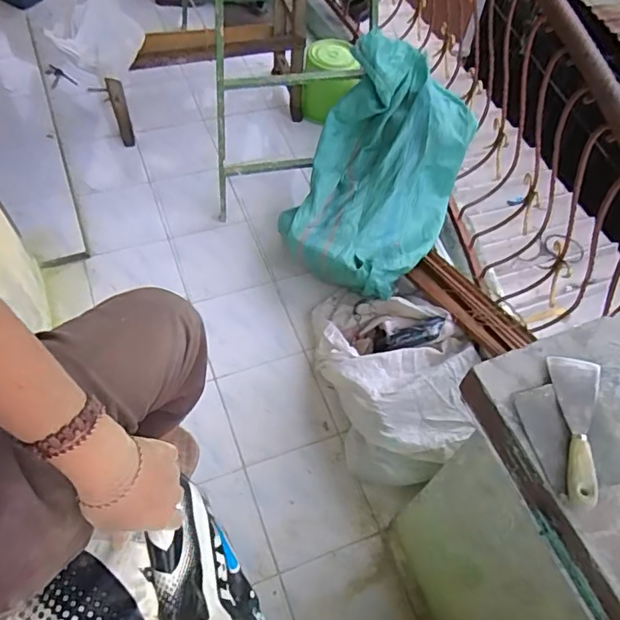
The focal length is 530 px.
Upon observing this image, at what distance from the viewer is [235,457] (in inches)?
57.90

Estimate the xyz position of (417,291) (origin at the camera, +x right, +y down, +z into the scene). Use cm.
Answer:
(33.2, -5.5, 164.2)

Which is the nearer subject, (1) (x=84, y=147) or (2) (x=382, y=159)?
(2) (x=382, y=159)

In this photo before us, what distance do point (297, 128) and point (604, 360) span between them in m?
1.789

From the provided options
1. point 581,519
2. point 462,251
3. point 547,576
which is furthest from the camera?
point 462,251

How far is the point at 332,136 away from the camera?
1.776 metres

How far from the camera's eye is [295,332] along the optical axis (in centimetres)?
168.4

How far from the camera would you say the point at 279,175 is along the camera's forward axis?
76.29 inches

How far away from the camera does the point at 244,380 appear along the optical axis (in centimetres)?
159.6

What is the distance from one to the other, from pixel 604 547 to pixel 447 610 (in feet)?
2.269

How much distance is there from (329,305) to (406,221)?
370mm

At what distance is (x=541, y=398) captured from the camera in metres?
0.690

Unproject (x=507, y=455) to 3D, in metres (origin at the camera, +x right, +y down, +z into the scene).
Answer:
(0.262, 0.194, 0.696)

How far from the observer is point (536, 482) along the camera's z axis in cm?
65.2

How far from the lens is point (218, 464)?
1455 mm

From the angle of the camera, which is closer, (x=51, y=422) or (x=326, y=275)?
(x=51, y=422)

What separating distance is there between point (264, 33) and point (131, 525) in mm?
2233

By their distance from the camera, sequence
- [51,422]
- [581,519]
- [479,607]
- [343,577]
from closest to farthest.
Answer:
[51,422] → [581,519] → [479,607] → [343,577]

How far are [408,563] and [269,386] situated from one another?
616 millimetres

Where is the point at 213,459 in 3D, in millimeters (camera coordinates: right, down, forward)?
(-268, 415, 1461)

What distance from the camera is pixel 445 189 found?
177.3 centimetres

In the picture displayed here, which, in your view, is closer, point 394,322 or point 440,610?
point 440,610

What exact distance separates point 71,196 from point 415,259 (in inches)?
50.38
